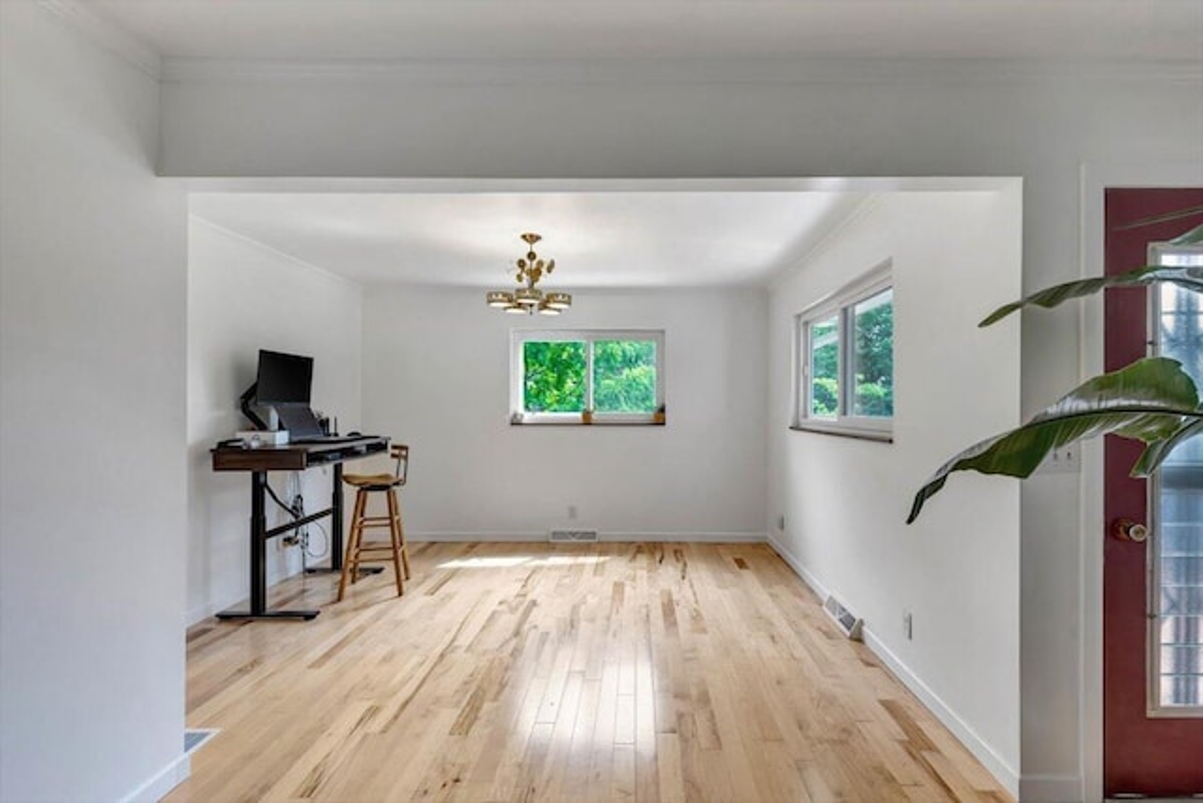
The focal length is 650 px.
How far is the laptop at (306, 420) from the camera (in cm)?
437.7
